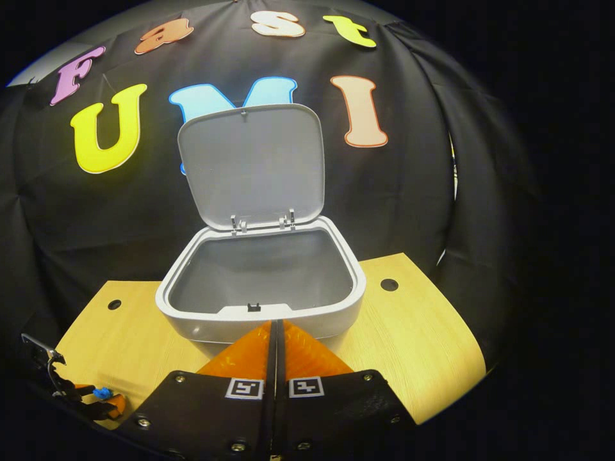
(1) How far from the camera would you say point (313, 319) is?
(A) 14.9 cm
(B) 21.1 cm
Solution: A
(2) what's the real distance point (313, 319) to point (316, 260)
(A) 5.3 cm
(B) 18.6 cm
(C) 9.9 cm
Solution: B
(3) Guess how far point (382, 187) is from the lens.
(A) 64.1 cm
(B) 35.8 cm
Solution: A
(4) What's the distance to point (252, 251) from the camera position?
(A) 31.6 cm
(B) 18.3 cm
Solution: A
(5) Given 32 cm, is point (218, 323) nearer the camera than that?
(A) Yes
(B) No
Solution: A
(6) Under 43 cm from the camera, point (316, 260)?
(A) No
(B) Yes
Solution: B
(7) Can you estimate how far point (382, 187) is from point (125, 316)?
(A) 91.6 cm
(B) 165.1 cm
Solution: A
